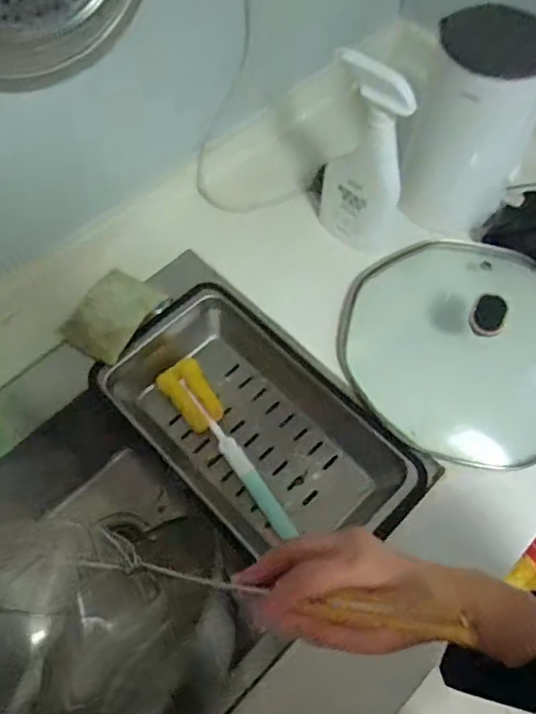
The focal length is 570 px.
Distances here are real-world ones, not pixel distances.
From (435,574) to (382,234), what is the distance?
1.679 feet

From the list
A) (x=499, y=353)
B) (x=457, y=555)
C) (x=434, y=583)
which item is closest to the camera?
(x=434, y=583)

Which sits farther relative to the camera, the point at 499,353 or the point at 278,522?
the point at 499,353

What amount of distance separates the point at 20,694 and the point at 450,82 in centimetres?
81.9

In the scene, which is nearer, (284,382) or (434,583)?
(434,583)

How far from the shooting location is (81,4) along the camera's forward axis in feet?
1.776

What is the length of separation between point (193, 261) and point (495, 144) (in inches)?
16.02

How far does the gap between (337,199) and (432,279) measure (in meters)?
0.170

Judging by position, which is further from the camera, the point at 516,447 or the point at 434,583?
the point at 516,447

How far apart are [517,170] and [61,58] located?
54.2 cm

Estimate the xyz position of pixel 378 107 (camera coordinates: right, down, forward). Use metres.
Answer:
(0.115, -0.261, 0.596)

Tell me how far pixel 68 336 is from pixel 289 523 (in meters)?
0.355

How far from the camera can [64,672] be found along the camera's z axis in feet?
2.062

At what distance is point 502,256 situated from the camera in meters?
0.748

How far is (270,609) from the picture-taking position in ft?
1.177

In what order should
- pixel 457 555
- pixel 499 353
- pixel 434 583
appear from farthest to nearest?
pixel 499 353, pixel 457 555, pixel 434 583

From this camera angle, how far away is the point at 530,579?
1233mm

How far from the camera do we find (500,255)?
0.749 meters

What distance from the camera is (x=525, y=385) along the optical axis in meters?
0.753

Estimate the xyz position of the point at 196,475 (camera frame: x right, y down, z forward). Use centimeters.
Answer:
(-8.9, 14.8, 71.7)

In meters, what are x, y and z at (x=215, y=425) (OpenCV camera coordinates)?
(-0.066, 0.087, 0.719)

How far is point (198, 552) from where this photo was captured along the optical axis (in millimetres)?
642

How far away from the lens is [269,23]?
956 mm
